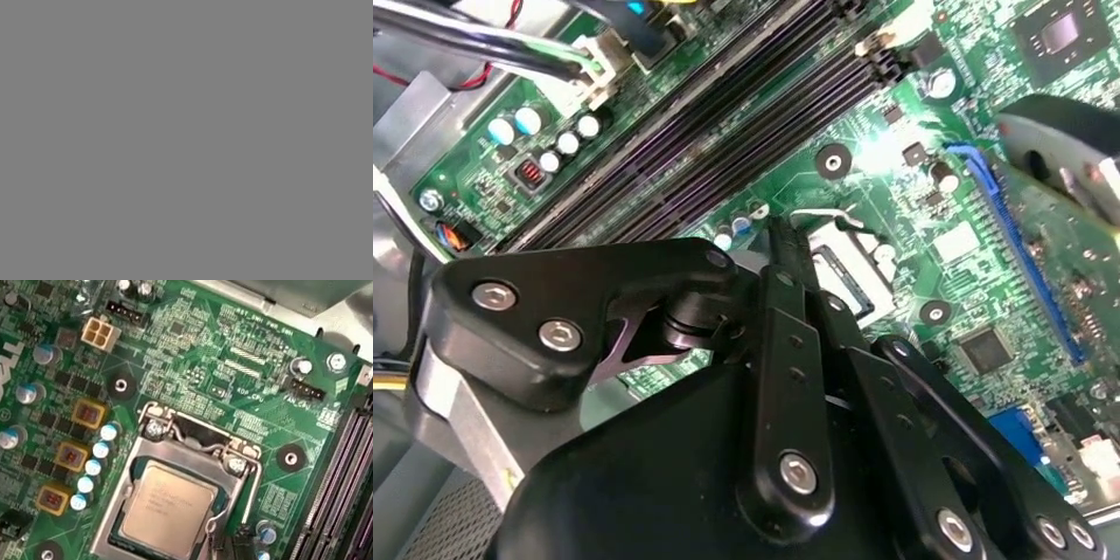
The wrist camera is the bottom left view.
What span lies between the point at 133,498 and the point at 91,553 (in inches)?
1.12

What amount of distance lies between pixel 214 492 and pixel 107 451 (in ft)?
0.148

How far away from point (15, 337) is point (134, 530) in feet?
0.299

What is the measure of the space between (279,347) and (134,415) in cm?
6.5

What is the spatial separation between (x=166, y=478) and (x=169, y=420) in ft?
0.076

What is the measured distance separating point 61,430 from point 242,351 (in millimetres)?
80

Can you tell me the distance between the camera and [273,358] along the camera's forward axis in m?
0.169

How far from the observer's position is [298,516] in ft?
0.564

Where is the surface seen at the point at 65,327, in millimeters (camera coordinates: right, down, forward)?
(-49, -37, 170)

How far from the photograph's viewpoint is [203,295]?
16.8 centimetres

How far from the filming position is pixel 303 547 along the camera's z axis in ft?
0.553

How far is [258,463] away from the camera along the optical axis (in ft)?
0.554

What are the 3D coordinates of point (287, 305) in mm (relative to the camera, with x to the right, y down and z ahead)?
(42, -48, 171)

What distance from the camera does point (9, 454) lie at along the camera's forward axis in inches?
6.87

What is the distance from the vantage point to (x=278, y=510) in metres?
0.173

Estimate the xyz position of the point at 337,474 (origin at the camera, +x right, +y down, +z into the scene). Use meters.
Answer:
(0.061, 0.022, 0.167)

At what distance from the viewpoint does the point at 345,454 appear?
6.56 inches

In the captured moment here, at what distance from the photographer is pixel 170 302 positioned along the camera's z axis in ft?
0.553
